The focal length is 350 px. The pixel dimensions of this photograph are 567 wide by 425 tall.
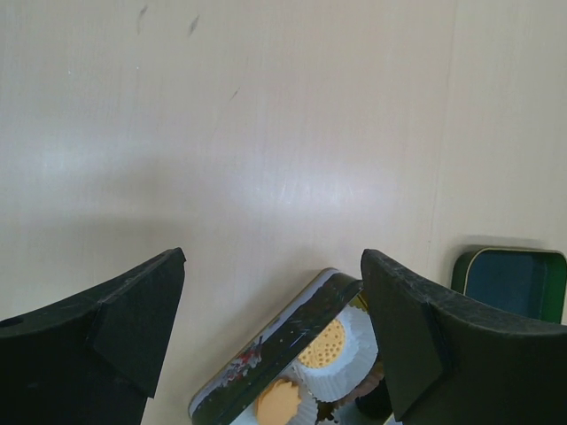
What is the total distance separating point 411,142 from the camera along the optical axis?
1.092 ft

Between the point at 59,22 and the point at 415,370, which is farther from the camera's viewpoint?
the point at 59,22

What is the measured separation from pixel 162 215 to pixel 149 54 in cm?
11.1

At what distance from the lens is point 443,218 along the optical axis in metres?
0.358

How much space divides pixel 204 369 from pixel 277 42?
0.263m

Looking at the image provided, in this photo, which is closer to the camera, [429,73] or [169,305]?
[169,305]

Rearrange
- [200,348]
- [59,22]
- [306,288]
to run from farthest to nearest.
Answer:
[306,288] > [200,348] > [59,22]

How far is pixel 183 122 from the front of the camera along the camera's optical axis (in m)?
0.248

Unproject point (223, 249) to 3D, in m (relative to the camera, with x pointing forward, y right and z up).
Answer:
(0.268, -0.048, -0.024)

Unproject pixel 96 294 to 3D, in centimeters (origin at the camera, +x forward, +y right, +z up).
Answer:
(9.3, -5.1, -2.1)

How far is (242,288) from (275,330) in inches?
1.67

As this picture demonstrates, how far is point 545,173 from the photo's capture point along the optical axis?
42.1cm

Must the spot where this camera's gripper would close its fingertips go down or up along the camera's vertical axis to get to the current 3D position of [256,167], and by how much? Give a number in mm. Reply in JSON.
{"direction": "up", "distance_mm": 55}

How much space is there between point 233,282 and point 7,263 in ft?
0.480

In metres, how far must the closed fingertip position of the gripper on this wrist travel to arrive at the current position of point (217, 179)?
0.129

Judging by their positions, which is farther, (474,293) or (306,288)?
(474,293)

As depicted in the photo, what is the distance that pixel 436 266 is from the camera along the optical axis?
0.360 meters

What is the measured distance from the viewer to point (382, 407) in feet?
0.976

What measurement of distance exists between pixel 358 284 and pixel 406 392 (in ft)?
0.532

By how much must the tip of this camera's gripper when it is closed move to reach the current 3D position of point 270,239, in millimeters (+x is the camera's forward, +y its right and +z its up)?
(133, -7, -2)

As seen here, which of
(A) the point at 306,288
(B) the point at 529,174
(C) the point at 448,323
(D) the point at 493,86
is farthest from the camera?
(B) the point at 529,174

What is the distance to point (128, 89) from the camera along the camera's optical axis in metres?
0.232

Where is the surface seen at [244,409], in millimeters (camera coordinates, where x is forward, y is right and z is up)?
(232, -28, -130)

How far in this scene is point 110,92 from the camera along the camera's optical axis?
22.7 cm

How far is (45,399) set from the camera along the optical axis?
6.6cm

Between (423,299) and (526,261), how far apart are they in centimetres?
42.3

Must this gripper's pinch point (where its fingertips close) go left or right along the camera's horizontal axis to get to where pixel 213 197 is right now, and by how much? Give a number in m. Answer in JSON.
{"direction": "left", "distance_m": 0.048}
